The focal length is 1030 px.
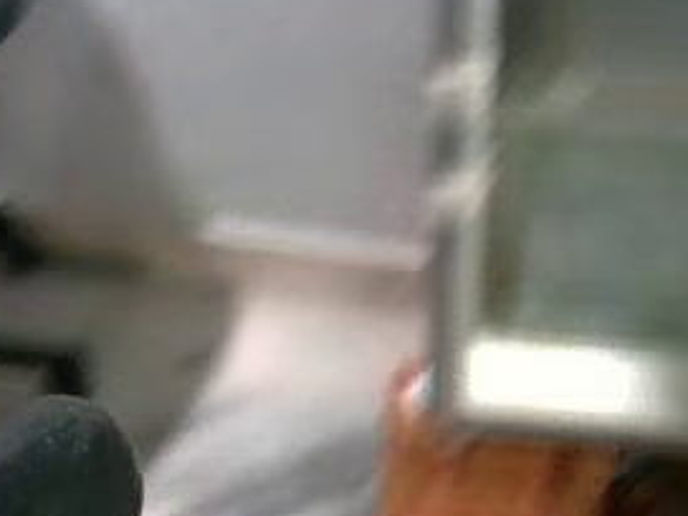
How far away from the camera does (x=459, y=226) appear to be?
757 millimetres

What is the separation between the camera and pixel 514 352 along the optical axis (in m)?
0.892

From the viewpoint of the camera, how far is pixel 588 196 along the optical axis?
82.6 centimetres

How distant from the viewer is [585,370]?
87.5 cm

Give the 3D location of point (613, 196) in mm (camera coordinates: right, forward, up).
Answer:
(214, 824, 48)

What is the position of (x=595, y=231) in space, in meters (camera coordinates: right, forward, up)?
(0.204, 0.841, 0.020)

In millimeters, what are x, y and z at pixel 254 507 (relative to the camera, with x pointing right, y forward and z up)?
(-95, 1067, -263)

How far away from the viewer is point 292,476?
1102mm

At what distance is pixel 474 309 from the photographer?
0.836m

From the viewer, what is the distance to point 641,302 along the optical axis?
0.869 meters

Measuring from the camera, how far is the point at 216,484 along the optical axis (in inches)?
43.13

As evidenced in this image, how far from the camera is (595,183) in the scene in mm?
820
